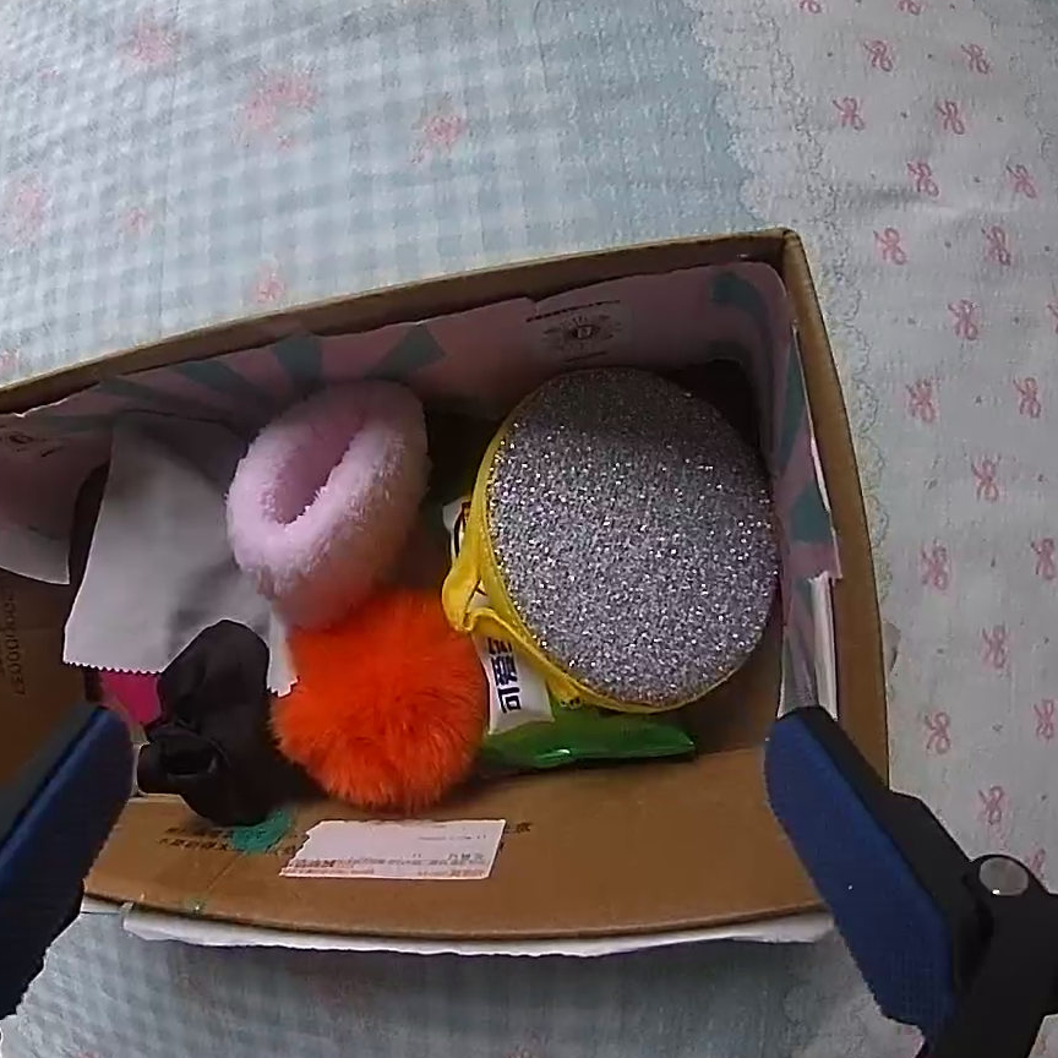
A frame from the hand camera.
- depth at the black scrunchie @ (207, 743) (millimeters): 236
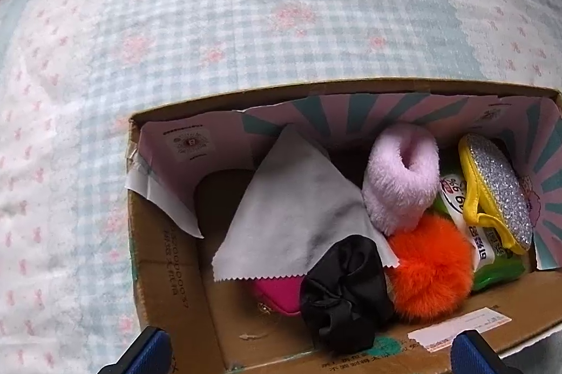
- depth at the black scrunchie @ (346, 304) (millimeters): 192
